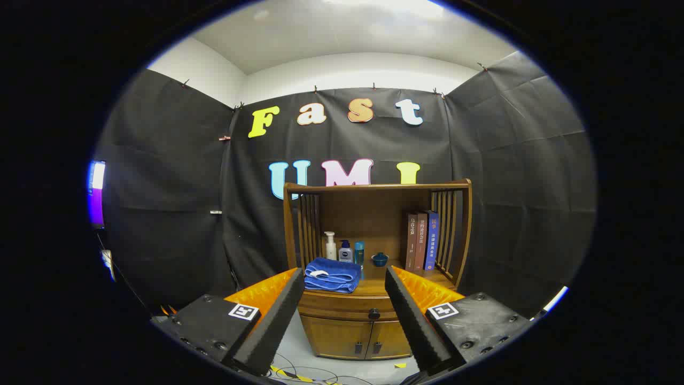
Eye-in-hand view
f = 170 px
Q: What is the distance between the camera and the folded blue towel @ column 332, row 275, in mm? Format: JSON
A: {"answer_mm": 527}
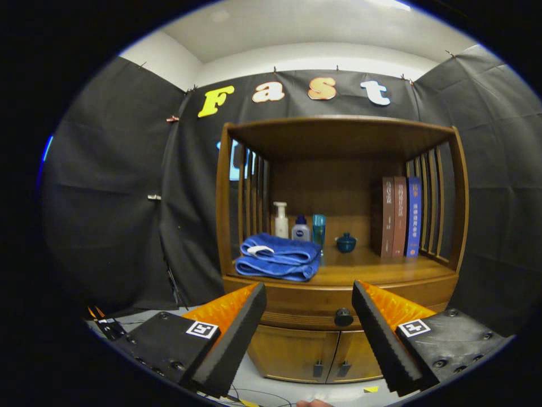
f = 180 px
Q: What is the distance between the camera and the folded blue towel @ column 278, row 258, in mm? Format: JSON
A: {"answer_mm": 381}
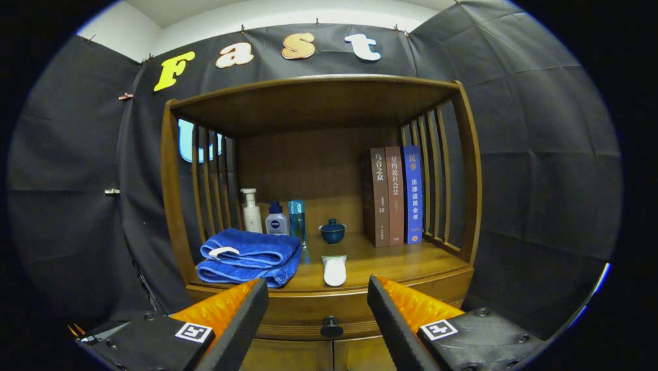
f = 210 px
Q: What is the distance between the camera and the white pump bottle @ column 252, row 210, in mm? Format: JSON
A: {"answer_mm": 513}
